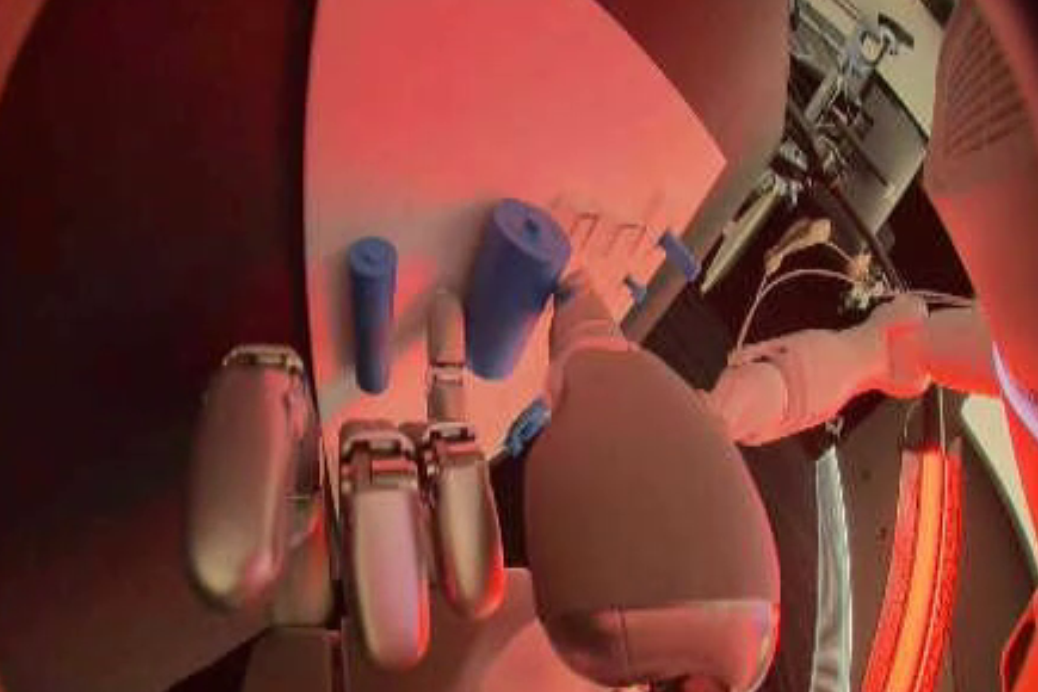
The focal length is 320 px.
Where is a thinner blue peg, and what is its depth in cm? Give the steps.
Pixel: (371, 311)
Edges: (372, 237), (372, 392)
Apparent size = 392 - 237 = 155 px
Actual size ≈ 4.8 cm
Distance from the camera = focal length × actual size / apparent size = 320 × 4.8 / 155 = 9.9 cm
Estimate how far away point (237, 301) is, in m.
0.072
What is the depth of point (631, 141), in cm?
14.1
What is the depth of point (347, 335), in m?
0.111
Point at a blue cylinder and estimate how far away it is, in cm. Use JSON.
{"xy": [514, 285], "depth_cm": 11.6}
